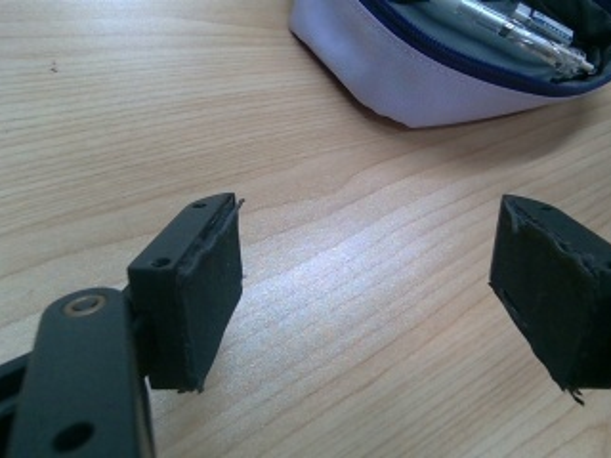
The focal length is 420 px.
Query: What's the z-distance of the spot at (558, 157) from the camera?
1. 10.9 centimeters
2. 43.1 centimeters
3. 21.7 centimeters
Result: 3.
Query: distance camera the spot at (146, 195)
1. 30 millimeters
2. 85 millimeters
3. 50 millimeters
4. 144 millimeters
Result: 4.
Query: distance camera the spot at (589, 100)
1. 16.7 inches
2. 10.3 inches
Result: 2.
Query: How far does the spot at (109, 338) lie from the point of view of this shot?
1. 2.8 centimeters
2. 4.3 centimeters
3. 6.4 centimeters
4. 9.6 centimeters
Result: 3.
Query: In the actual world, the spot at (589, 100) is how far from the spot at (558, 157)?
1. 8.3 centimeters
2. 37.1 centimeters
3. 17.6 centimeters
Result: 1.
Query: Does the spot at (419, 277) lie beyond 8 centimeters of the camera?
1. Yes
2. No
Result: 1.
